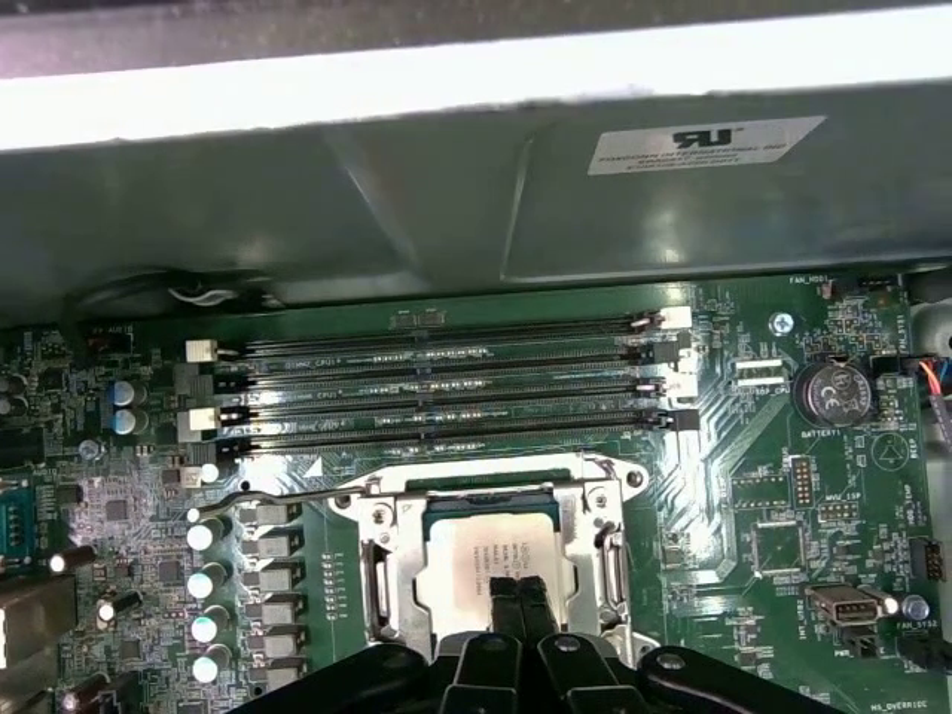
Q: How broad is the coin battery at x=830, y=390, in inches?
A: 0.9in
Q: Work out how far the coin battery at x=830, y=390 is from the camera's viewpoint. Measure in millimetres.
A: 185mm
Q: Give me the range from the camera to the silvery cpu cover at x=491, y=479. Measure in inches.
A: 7.4in
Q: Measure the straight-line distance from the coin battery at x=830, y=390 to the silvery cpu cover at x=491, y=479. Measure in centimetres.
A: 11.1cm
